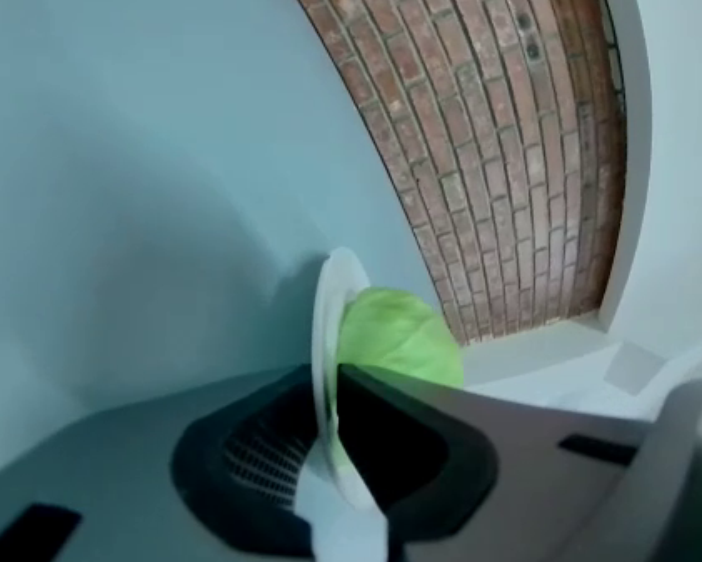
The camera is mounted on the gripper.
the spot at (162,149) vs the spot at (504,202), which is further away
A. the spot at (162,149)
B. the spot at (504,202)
B. the spot at (504,202)
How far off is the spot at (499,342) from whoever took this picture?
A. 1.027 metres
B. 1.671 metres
A. 1.027 metres
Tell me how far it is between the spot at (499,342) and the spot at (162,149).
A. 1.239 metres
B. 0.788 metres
A. 1.239 metres
